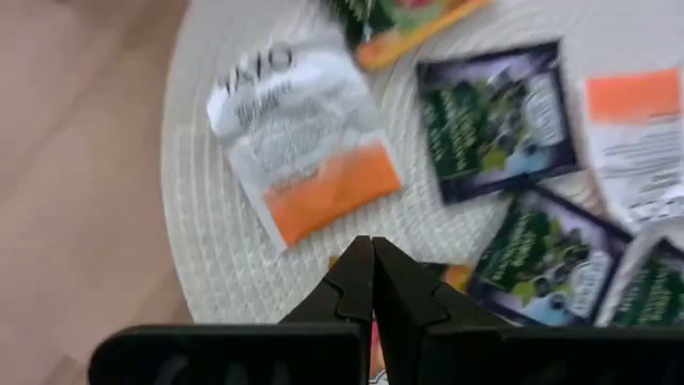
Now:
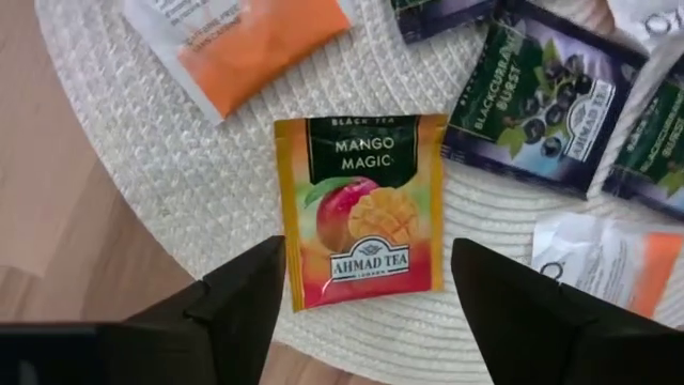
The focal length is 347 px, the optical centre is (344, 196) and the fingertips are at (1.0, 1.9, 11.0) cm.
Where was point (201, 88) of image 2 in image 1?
[275, 221]
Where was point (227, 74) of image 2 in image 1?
[299, 214]
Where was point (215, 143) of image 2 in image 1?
[274, 266]
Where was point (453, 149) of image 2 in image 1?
[471, 295]
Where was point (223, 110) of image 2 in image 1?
[289, 241]
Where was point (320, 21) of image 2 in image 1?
[379, 182]
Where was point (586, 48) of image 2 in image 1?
[585, 224]
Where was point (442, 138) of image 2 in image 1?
[465, 285]
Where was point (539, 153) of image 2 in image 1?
[546, 306]
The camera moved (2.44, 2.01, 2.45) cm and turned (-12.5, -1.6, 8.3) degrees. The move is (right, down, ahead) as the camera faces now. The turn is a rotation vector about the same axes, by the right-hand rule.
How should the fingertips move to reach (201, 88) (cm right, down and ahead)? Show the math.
Same point in image 1: (275, 221)
Lens distortion: small
Corrected for the turn = (275, 221) rotated by (12.5, 1.6, -8.3) degrees = (284, 154)
Shift in x = 284 - 201 = 83 px
Pixels from centre = 284 - 344 = -60 px
Depth = (focal length * move right - pixels from centre * move ahead) / shift = (347 * 2.44 - (-60) * 2.45) / 83 = (846.68 - (-147)) / 83 = 993.68 / 83 = 12.0 cm
Right of the camera = (x - centre x) * depth / focal length = (201 - 344) * 12.0 / 347 = -4.9 cm
Down from the camera = (y - centre y) * depth / focal length = (88 - 196) * 12.0 / 347 = -3.7 cm
Offset = (right, down, depth) - fingertips = (-4.9, -3.7, 12.0) - (1.0, 1.9, 11.0) = (-5.9, -5.6, 1.0) cm
Between the fingers? no
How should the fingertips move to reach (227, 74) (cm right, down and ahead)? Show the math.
Same point in image 1: (299, 214)
Lens distortion: small
Corrected for the turn = (299, 214) rotated by (12.5, 1.6, -8.3) degrees = (306, 144)
Shift in x = 306 - 227 = 79 px
Pixels from centre = 306 - 344 = -38 px
Depth = (focal length * move right - pixels from centre * move ahead) / shift = (347 * 2.44 - (-38) * 2.45) / 79 = (846.68 - (-93.1)) / 79 = 939.78 / 79 = 11.9 cm
Right of the camera = (x - centre x) * depth / focal length = (227 - 344) * 11.9 / 347 = -4.0 cm
Down from the camera = (y - centre y) * depth / focal length = (74 - 196) * 11.9 / 347 = -4.2 cm
Offset = (right, down, depth) - fingertips = (-4.0, -4.2, 11.9) - (1.0, 1.9, 11.0) = (-5.0, -6.1, 0.9) cm
Between the fingers? no
